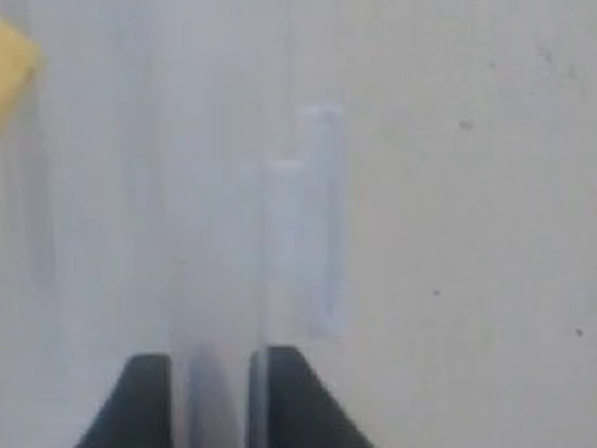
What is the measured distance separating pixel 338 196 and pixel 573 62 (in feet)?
0.243

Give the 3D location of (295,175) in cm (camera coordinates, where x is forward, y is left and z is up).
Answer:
(30.7, 0.1, 1.5)

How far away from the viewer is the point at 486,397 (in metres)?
0.298

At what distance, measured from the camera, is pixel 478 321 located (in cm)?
29.7

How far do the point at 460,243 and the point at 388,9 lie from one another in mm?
71

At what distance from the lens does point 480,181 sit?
0.294 metres

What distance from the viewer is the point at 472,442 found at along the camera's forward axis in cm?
30.0

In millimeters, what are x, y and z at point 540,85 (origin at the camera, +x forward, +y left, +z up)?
(288, -66, 38)

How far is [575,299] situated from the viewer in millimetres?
290

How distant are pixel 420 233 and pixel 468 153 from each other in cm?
2.7

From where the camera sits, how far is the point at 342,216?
1.001ft

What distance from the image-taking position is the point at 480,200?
11.59 inches

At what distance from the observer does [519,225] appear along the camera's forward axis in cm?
29.2

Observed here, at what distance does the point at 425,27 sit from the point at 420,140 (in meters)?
0.032

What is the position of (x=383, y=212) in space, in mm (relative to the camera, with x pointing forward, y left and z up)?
(302, -25, 3)

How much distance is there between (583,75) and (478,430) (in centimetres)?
10.4

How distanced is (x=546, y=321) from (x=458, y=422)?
3.9 centimetres

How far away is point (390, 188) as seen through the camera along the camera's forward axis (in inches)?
11.85
